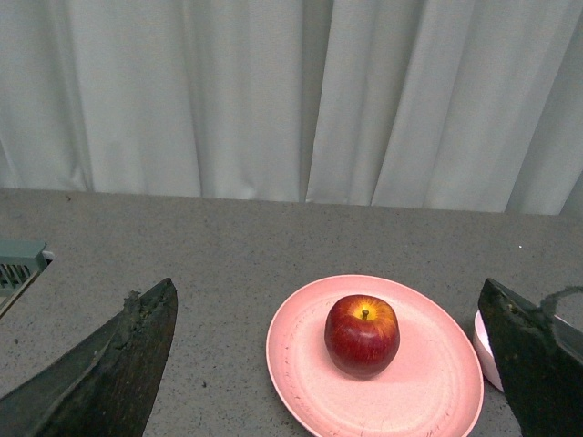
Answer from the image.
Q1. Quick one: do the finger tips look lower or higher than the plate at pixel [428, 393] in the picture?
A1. higher

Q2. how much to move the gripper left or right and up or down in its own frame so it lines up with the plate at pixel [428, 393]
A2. 13 centimeters to the right, then 27 centimeters down

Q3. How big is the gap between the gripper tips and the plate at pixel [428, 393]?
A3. 34 centimeters

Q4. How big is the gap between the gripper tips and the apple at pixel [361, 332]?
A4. 27 centimeters

